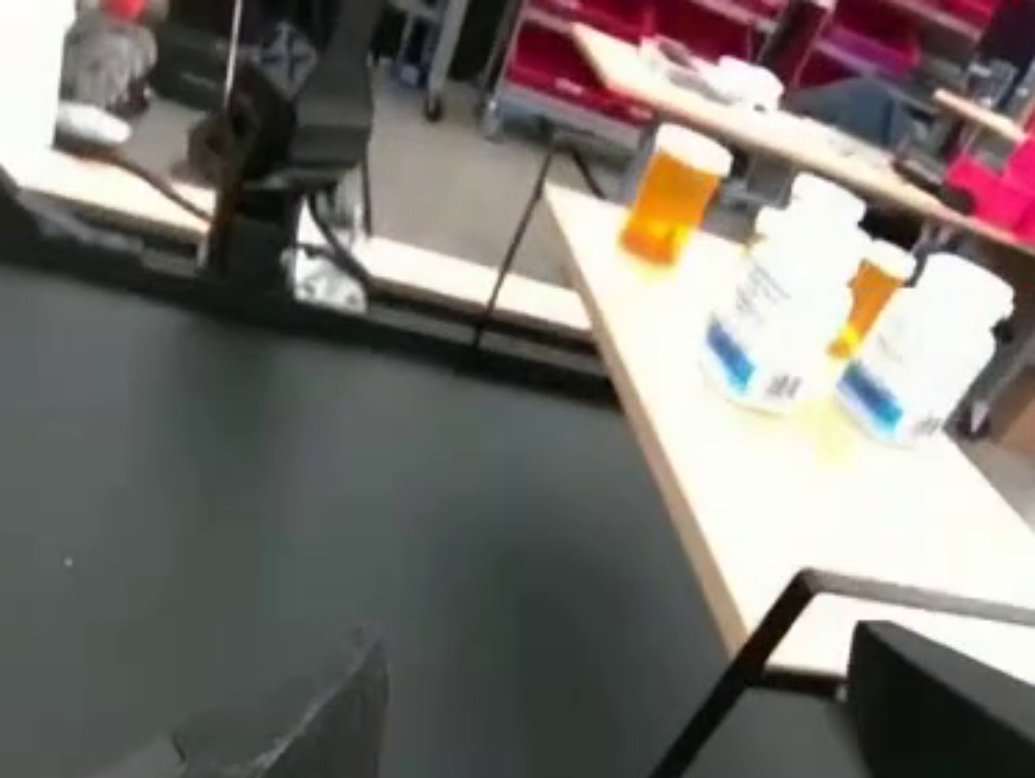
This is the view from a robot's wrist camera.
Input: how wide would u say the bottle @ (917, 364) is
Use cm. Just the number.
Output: 5.1
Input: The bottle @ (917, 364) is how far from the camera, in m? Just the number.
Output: 0.419
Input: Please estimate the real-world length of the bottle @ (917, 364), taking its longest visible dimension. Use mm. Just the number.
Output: 92
